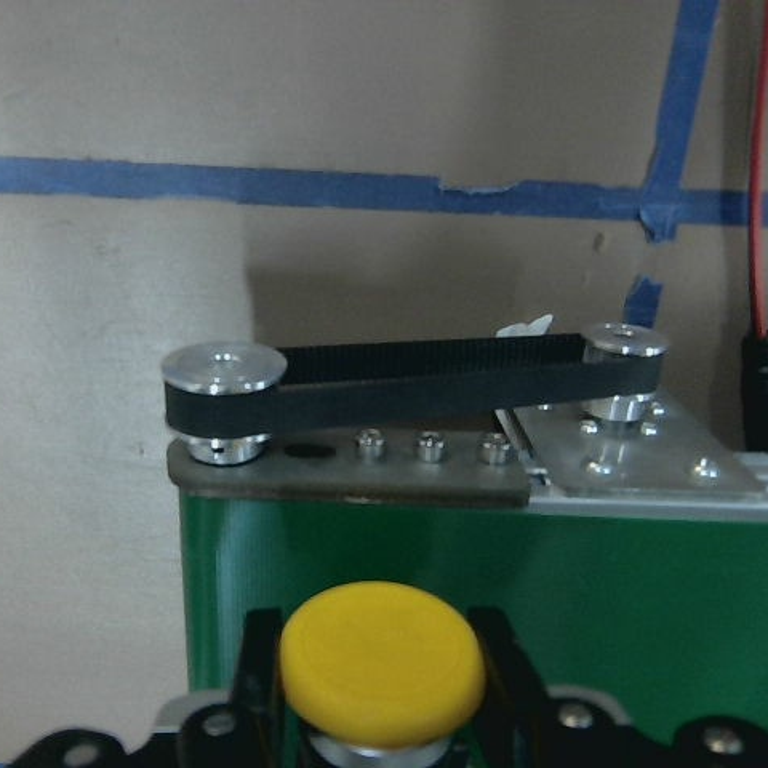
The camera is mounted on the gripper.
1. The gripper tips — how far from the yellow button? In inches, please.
About 1.1 inches
